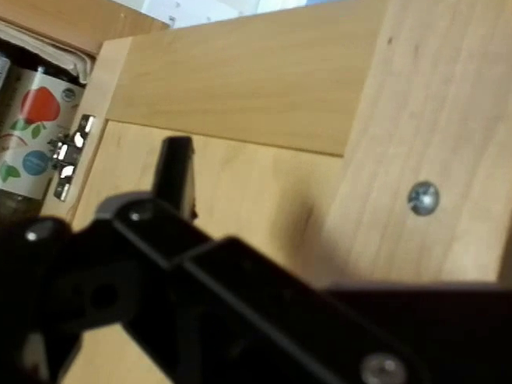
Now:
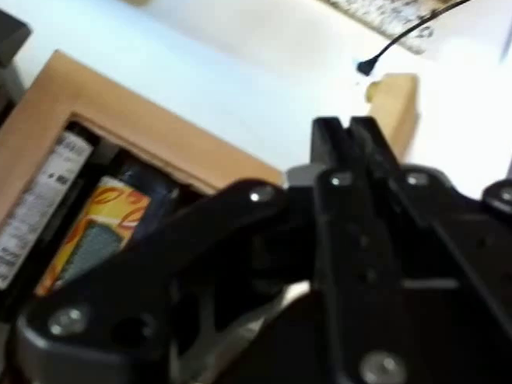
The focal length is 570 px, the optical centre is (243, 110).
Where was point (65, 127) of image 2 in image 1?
out of view
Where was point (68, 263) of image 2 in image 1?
out of view
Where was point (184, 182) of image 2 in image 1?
out of view
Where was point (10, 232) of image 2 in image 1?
out of view
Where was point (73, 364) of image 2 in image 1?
on the gripper
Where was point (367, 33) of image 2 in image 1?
out of view
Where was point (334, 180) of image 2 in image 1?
on the gripper
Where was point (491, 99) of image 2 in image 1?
out of view
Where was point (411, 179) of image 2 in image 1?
on the gripper
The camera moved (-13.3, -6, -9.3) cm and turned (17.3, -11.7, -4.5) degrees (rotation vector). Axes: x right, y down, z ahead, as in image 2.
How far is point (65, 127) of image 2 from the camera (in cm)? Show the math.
In image 1: out of view, so can't triangulate
Estimated depth ≈ 51.0 cm
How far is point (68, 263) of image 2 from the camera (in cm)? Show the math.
In image 1: out of view, so can't triangulate
Estimated depth ≈ 48.8 cm
